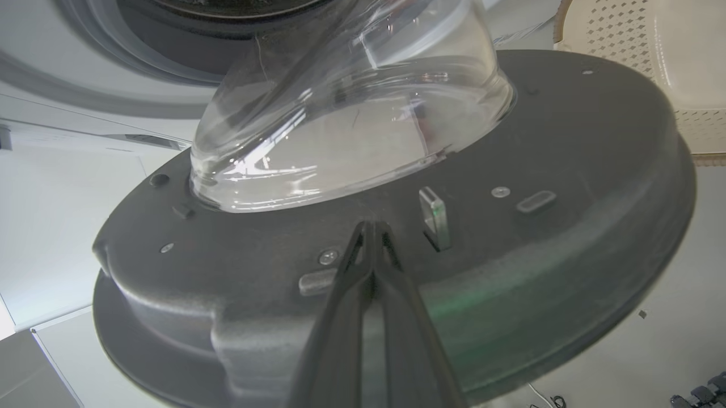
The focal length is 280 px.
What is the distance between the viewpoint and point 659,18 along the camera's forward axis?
28.9cm

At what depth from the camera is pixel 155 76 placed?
0.804 ft

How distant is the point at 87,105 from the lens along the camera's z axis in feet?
0.75

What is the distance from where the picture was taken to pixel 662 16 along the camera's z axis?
28.7cm

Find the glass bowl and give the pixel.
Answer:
(352,113)

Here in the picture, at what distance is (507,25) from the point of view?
39.6 centimetres

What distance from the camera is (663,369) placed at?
45.1 centimetres
